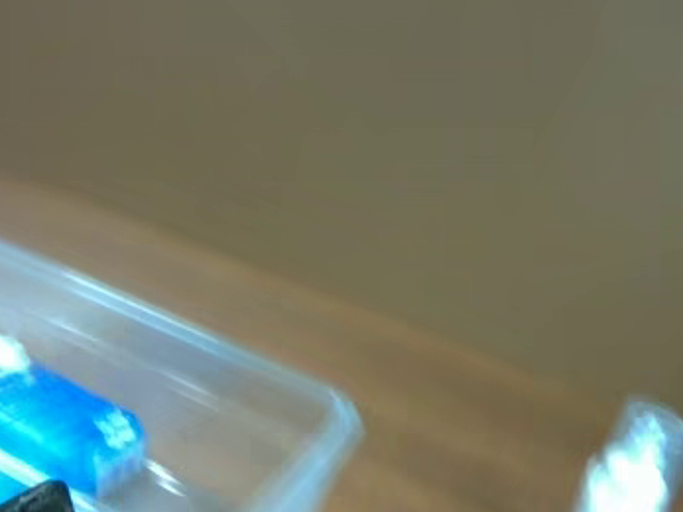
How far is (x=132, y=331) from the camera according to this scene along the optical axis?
1.226 ft

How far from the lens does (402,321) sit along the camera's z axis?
0.66m

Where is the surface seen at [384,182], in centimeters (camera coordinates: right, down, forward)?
(4.4, -7.1, 62.5)

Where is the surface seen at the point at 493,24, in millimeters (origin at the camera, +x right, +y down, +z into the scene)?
(131, -198, 544)

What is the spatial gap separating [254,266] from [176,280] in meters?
0.10

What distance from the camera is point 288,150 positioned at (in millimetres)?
659

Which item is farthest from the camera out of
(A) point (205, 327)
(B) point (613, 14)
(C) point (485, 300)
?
(C) point (485, 300)

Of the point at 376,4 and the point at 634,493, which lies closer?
the point at 634,493

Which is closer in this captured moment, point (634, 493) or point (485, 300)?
point (634, 493)

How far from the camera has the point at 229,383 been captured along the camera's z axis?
35.1 cm

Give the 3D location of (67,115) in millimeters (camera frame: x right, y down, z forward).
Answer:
(-309, -160, 765)

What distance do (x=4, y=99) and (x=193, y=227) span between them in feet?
0.93

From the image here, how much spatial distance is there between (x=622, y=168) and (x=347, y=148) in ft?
0.84

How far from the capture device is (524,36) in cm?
53.6

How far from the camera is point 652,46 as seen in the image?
1.630 ft

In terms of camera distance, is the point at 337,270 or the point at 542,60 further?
the point at 337,270

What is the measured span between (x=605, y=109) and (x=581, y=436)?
10.93 inches

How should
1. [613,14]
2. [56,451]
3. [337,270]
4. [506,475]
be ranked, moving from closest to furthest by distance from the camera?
1. [56,451]
2. [506,475]
3. [613,14]
4. [337,270]

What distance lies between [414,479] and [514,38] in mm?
370

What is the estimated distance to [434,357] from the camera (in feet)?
1.98

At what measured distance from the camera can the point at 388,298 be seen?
659 millimetres

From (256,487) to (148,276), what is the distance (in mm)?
316

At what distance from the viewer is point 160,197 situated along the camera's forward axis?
0.74 metres
